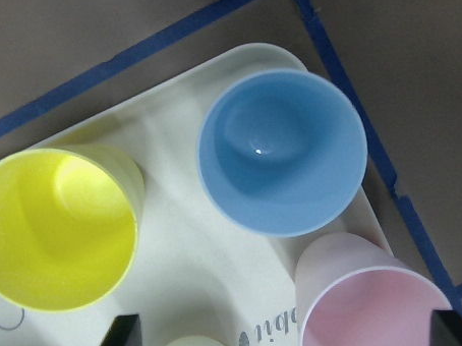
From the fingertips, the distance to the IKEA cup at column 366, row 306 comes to 15 cm.
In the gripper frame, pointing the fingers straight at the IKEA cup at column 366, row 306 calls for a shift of 6 cm to the right and 5 cm down.
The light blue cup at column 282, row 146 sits 13 cm from the gripper's fingertips.
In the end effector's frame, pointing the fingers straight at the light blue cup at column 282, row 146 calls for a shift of 1 cm to the right and 5 cm up.
